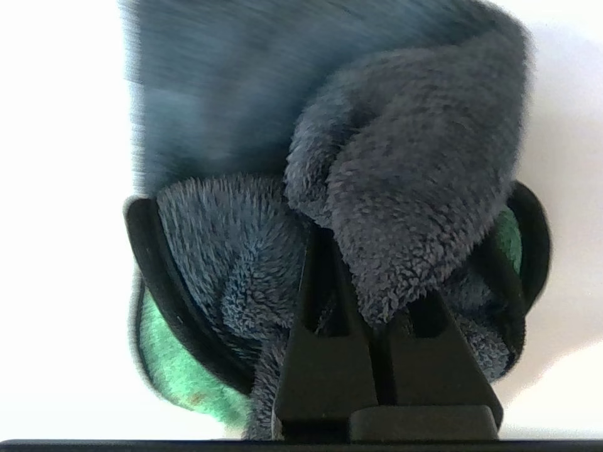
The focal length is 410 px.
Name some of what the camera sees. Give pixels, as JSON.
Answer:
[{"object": "towel", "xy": [403, 169]}]

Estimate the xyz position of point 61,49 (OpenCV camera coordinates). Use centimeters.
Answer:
(-8.2, -6.1, 14.4)

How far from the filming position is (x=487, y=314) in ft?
0.39

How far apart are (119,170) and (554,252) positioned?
16.2 cm

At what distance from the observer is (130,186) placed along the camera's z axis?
0.16 metres

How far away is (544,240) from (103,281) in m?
0.17

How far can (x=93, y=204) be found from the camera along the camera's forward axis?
0.534 ft

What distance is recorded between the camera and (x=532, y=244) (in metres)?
0.14

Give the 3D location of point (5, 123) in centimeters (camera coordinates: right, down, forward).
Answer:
(-10.6, -3.7, 15.1)

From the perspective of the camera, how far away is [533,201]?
13.4 centimetres

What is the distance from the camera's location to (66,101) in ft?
0.49

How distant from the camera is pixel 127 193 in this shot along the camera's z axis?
16.2cm

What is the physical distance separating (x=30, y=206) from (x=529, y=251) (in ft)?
0.61

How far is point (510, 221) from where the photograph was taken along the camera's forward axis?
13.3 cm
